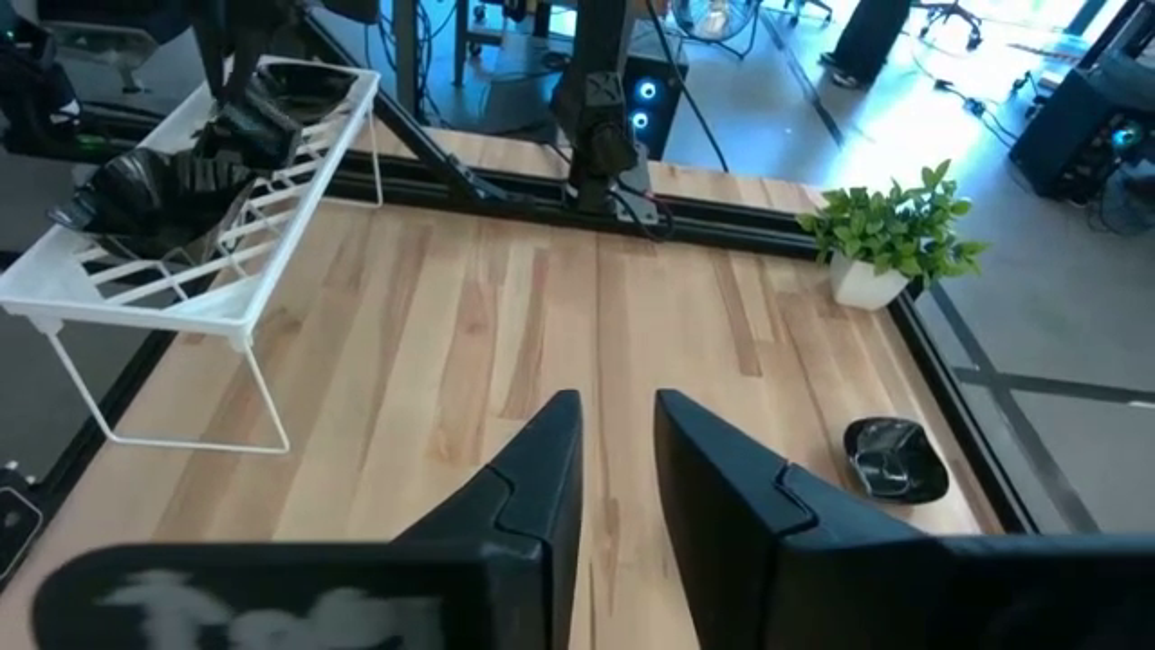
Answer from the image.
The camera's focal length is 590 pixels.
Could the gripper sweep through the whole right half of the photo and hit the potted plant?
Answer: yes
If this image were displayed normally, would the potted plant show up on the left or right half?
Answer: right
